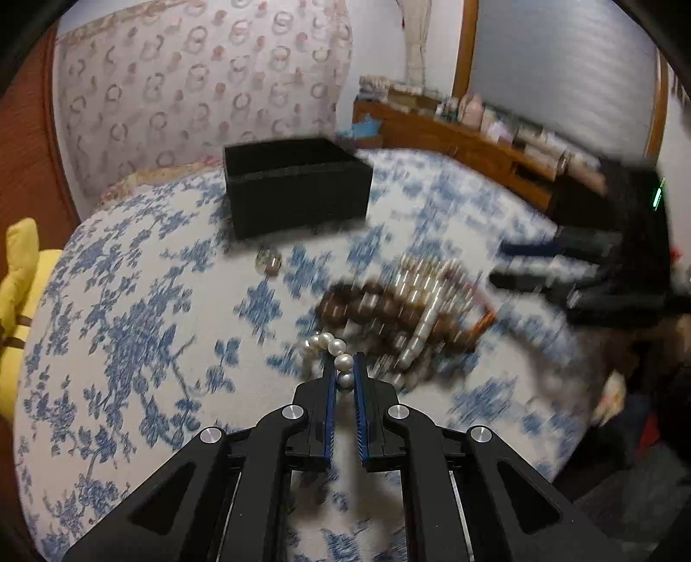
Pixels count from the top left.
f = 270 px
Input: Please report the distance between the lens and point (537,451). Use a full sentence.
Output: Point (537,451) appears at a camera distance of 10.5 centimetres.
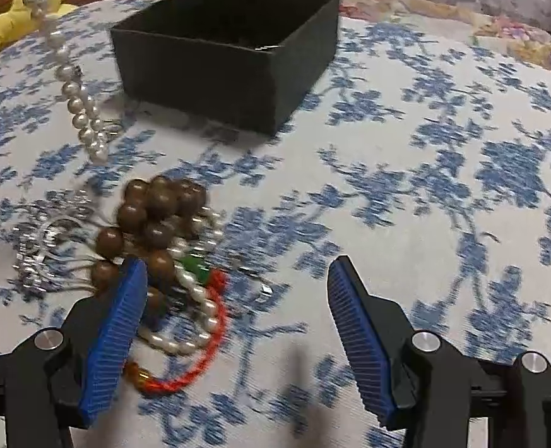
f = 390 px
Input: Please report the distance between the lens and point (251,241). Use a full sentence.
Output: Point (251,241) appears at a camera distance of 18.5 centimetres.
